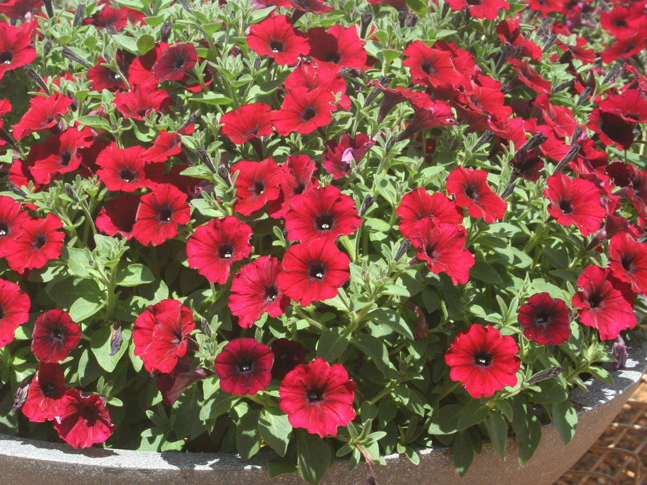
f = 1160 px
grip width for the dark red petunia at x=318, y=397: 6.2 centimetres
the dark red petunia at x=318, y=397 distance from viewpoint: 88.5 centimetres
